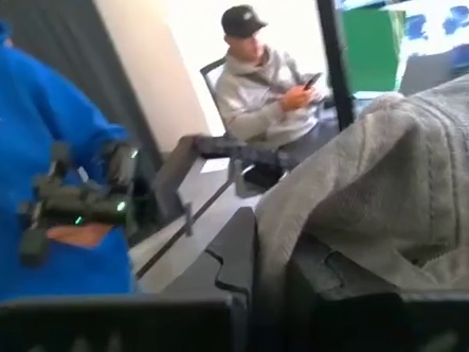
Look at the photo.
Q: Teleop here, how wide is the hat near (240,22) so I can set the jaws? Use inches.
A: About 6.4 in.
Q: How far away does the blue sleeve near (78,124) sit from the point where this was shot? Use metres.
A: About 0.713 m.
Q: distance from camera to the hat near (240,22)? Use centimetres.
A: About 161.2 cm.
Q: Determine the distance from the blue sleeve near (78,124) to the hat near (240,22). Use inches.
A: About 44.6 in.
